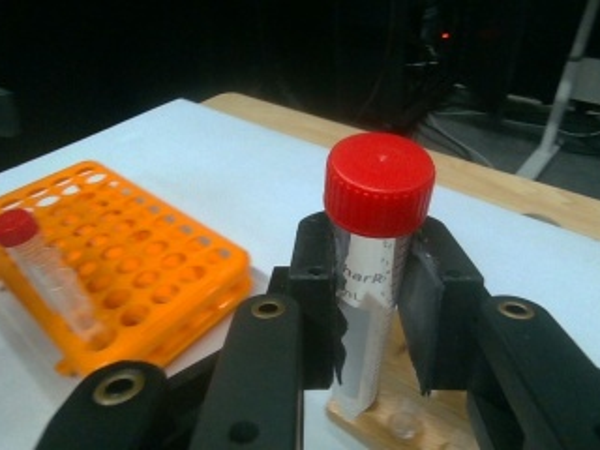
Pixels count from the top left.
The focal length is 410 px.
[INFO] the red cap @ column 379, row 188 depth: 6.2 cm
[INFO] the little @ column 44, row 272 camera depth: 22.4 cm
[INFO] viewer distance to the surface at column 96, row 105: 118.2 cm
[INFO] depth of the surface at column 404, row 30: 146.7 cm
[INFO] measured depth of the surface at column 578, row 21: 165.4 cm
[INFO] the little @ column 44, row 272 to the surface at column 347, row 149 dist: 21.6 cm
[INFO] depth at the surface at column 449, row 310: 6.9 cm
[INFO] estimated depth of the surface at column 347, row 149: 6.8 cm
